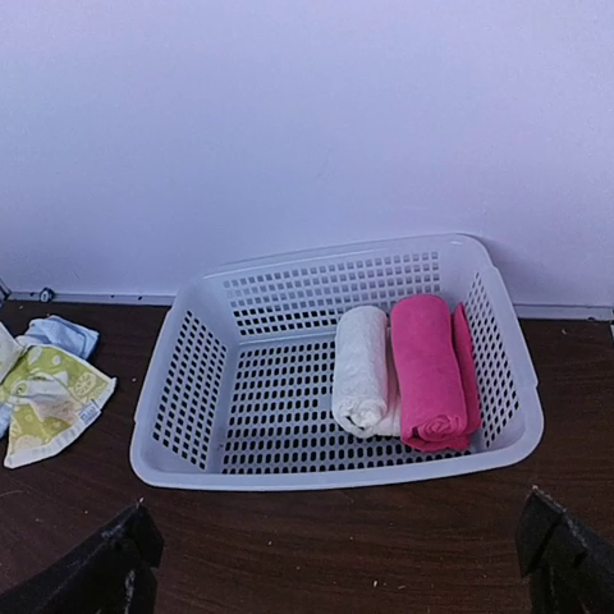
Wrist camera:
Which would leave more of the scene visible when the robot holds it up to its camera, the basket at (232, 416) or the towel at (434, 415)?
the towel
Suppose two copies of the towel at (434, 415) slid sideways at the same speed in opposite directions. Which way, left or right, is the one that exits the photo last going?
left
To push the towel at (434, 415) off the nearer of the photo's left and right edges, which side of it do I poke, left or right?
left
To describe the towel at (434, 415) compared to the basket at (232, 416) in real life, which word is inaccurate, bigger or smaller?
bigger
